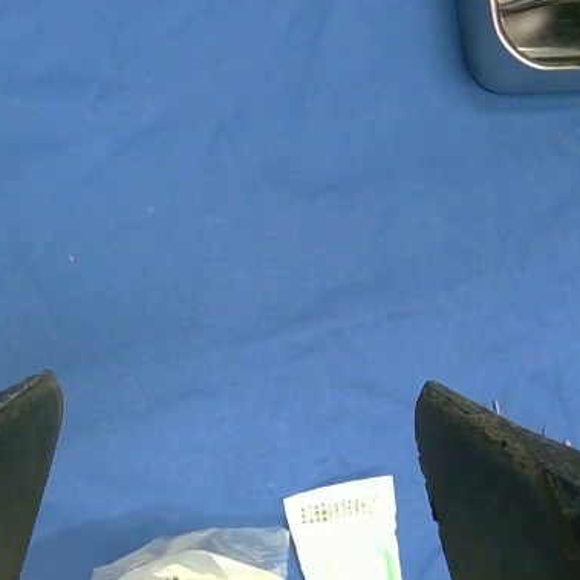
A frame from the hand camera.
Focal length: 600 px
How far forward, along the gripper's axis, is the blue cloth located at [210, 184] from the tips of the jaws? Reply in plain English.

I'd say 18.8 cm.

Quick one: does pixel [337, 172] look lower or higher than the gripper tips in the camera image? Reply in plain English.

Pixel [337, 172] is higher in the camera image.

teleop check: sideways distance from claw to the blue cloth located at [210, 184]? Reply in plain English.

1.7 cm to the left, roughly.

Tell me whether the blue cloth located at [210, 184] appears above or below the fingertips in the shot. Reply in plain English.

The blue cloth located at [210, 184] appears above the fingertips in the shot.

